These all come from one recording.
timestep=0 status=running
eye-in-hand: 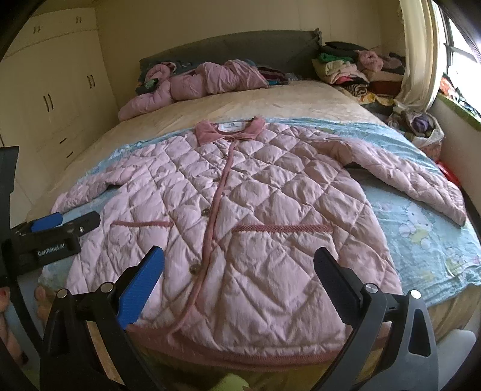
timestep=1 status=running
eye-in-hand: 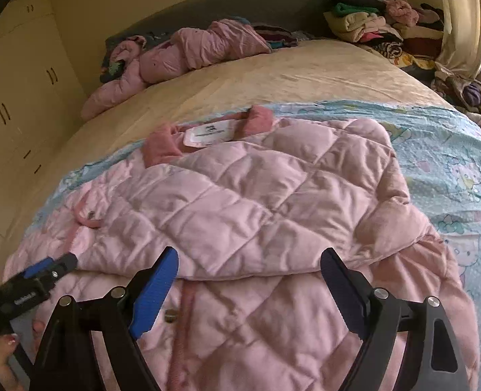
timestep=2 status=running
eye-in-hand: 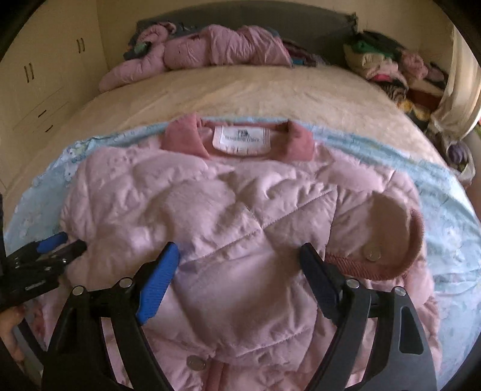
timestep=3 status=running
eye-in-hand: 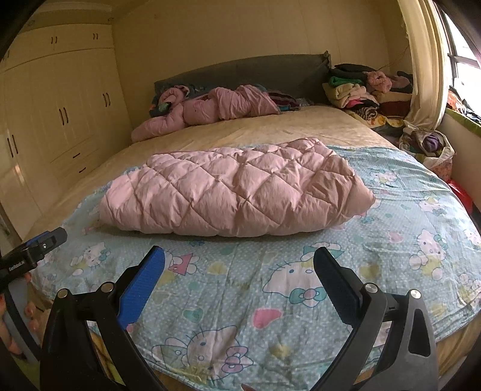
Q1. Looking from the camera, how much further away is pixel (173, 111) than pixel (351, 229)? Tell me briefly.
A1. About 46.7 in further away.

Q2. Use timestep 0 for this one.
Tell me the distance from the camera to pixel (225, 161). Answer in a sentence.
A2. That's 17.3 in.

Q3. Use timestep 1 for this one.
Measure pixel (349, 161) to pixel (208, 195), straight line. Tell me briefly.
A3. Estimated: 6.1 in.

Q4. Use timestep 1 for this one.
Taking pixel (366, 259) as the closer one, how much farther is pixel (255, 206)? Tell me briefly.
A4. Close to 2.2 in.

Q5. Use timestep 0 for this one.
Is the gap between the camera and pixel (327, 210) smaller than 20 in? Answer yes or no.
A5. Yes

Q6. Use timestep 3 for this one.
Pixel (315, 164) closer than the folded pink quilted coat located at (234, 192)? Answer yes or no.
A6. No

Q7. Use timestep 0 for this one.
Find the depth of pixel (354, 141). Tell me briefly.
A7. 13.9 in.

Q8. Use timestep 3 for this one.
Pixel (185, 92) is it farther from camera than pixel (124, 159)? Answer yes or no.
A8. Yes

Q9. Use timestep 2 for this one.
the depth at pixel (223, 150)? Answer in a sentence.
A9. That's 10.6 in.

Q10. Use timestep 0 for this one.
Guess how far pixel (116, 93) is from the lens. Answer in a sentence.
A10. It's 81.1 in away.

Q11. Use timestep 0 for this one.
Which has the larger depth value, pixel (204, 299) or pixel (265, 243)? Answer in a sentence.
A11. Pixel (265, 243) lies farther out.

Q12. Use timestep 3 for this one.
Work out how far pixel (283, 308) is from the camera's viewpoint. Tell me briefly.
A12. Maybe 8.1 in.

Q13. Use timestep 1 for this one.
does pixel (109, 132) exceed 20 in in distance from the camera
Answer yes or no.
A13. Yes

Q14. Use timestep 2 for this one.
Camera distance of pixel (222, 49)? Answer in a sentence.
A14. The camera is 31.9 in from pixel (222, 49).

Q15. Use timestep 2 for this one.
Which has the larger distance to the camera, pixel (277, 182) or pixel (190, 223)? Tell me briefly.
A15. Farther: pixel (277, 182)

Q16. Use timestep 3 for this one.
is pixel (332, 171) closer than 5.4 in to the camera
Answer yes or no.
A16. No

